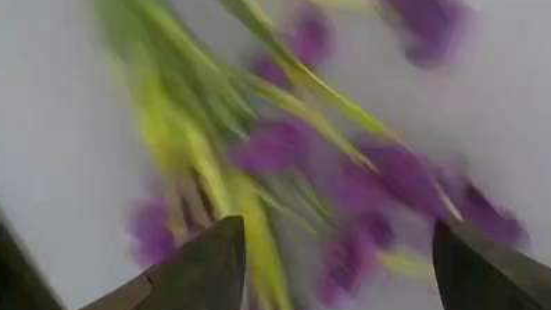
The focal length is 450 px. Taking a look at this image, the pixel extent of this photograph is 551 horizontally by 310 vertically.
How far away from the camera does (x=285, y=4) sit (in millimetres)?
170

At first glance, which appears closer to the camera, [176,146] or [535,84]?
[535,84]

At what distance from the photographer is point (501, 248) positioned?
0.083 metres

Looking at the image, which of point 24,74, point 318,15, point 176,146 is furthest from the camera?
point 24,74

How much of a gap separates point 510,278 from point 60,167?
0.748 ft

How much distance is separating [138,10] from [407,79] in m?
0.115

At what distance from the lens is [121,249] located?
23.7 cm

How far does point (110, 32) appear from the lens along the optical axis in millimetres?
206

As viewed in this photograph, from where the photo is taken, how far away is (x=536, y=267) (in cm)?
7.5

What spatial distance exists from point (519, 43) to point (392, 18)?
4.3cm

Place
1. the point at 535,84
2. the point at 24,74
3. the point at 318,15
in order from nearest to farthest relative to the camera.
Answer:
the point at 535,84
the point at 318,15
the point at 24,74

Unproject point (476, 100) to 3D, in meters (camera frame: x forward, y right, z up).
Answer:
(0.150, 0.069, 0.019)

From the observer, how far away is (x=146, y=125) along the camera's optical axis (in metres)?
0.204

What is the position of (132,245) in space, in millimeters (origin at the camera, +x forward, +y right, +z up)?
(234, -73, -46)

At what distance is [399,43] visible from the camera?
0.156 meters

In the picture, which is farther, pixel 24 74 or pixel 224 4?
pixel 24 74

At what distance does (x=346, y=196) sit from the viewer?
175 millimetres

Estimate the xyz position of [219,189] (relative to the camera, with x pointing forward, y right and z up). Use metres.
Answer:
(0.194, -0.023, -0.015)

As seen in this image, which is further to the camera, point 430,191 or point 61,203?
point 61,203

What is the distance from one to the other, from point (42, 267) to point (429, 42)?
245 mm

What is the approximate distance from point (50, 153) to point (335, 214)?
0.515 ft

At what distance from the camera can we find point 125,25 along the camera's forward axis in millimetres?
195

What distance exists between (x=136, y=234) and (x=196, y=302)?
0.172 m
